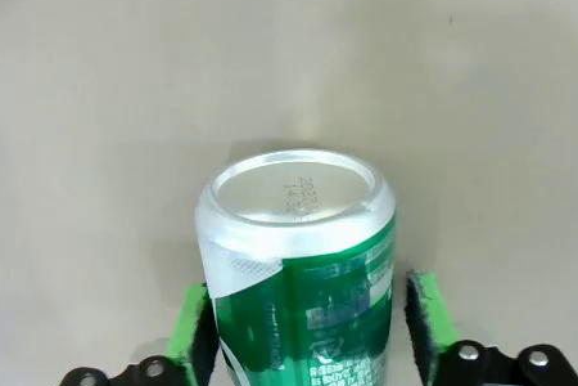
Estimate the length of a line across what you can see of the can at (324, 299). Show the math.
Physical span ≈ 4.7 cm
Endpoints: (211, 299), (391, 299)
Span in pixels = 391 − 211 = 180 px
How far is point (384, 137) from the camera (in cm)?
14.4
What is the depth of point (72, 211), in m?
0.162
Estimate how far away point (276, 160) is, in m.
0.134
